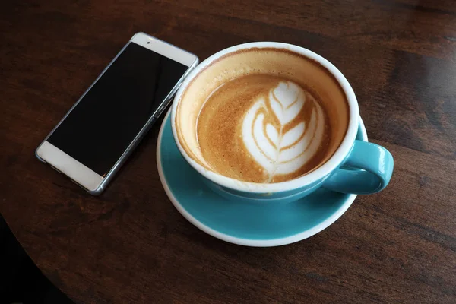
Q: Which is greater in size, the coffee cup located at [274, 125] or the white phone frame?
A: the coffee cup
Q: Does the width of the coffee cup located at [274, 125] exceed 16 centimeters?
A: no
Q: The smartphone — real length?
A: 13.7 centimeters
